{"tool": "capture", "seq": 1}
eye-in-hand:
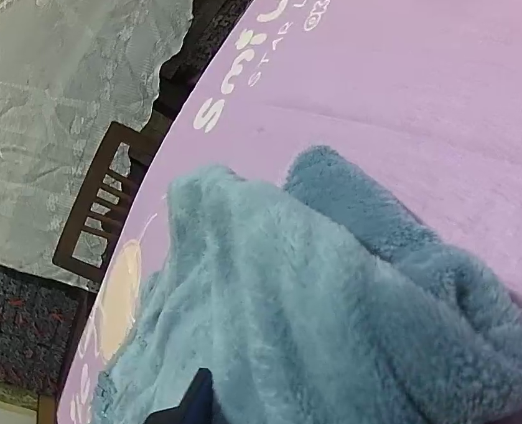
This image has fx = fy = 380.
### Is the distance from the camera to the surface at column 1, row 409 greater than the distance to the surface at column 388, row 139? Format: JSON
{"value": true}

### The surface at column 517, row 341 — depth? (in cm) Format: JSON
{"value_cm": 7}

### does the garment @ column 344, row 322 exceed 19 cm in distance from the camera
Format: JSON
{"value": false}

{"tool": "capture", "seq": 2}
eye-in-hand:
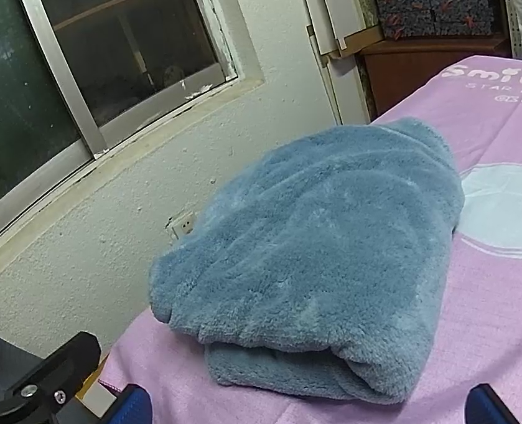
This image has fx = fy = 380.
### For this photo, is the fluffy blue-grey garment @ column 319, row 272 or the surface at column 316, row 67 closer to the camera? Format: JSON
{"value": "fluffy blue-grey garment @ column 319, row 272"}

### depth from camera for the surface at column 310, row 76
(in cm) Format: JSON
{"value_cm": 145}

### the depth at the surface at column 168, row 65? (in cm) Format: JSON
{"value_cm": 121}

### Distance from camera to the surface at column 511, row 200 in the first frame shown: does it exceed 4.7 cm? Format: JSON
{"value": true}

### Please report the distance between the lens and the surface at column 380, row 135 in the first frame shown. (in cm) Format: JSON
{"value_cm": 18}

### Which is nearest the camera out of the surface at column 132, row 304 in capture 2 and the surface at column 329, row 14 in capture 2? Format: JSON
{"value": "surface at column 132, row 304 in capture 2"}

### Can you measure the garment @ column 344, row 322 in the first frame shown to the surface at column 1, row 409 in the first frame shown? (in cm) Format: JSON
{"value_cm": 164}

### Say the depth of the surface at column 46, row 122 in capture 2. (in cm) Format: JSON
{"value_cm": 102}

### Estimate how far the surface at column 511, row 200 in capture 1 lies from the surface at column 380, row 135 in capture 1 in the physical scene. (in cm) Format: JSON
{"value_cm": 8}

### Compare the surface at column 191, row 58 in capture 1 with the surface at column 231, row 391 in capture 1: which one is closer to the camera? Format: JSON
{"value": "surface at column 231, row 391 in capture 1"}

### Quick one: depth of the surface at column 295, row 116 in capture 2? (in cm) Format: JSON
{"value_cm": 144}

